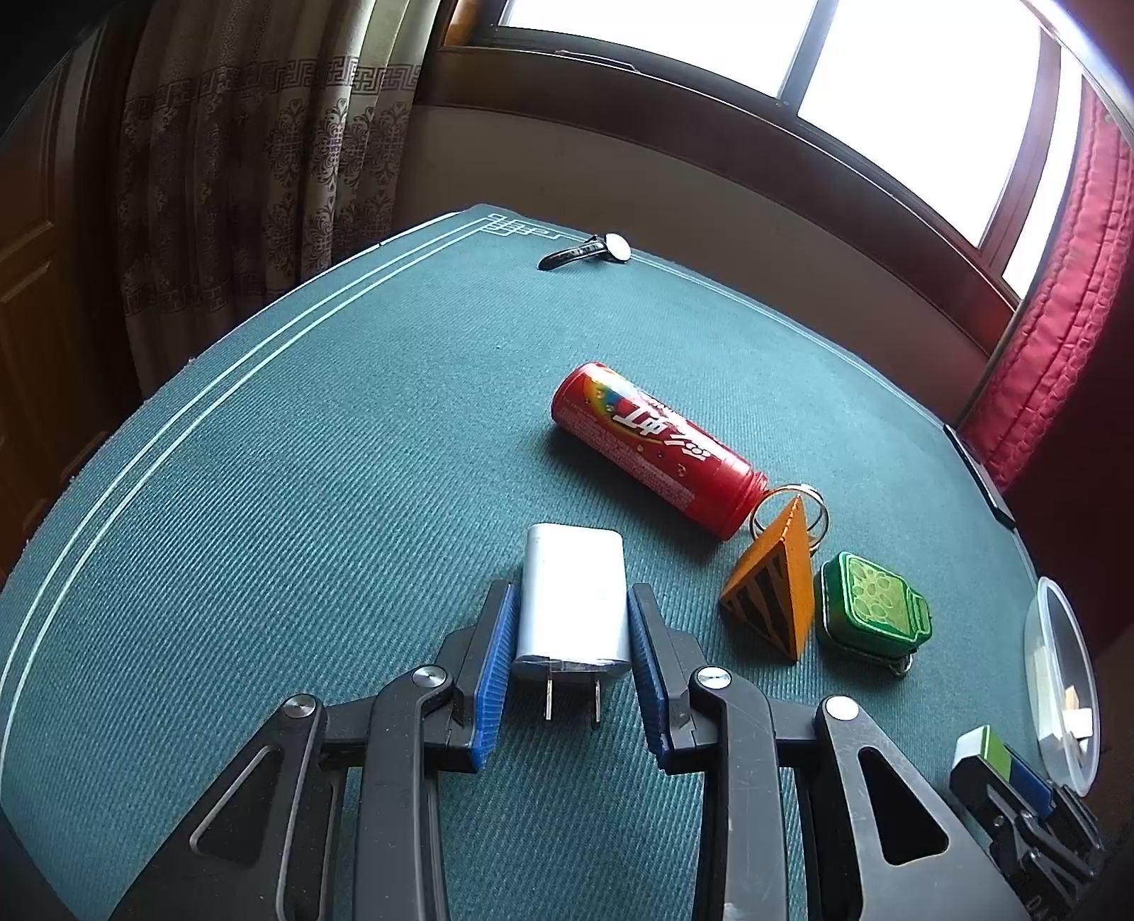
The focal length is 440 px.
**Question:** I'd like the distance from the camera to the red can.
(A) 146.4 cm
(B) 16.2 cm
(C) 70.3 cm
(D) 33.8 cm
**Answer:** B

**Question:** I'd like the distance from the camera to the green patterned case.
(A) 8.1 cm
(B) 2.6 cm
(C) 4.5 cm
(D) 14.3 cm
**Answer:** D

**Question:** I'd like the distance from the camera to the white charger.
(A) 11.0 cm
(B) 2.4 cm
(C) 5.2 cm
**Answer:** A

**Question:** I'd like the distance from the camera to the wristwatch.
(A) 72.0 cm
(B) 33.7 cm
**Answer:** B

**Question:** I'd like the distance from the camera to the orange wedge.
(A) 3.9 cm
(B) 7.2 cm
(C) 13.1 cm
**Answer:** C

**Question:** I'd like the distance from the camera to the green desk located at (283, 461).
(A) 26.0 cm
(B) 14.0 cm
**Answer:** B

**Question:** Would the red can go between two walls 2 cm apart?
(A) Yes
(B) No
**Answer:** B

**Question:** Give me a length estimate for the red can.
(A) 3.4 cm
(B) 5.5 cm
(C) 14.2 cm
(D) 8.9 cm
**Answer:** D

